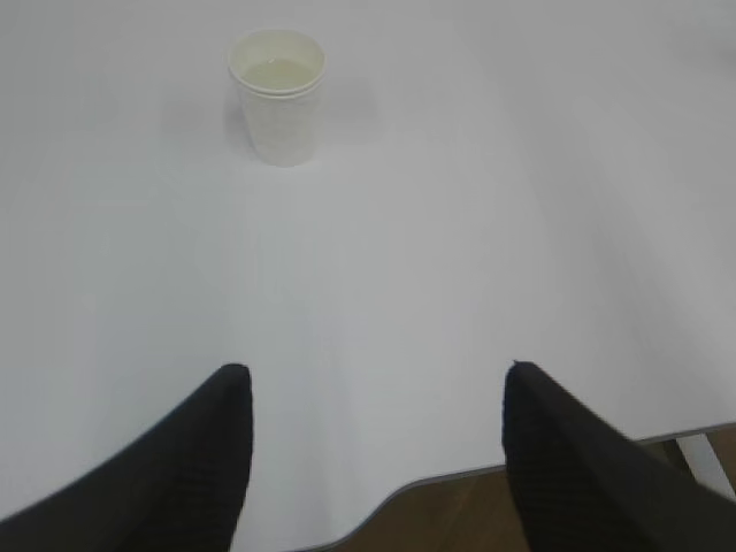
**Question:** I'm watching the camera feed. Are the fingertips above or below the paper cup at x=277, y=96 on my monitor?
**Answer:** below

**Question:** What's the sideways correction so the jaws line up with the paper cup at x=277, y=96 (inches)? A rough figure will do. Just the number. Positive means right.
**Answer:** -3

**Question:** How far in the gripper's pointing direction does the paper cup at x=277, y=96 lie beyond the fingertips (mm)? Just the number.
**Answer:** 305

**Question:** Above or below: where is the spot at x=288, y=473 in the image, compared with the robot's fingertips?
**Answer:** below

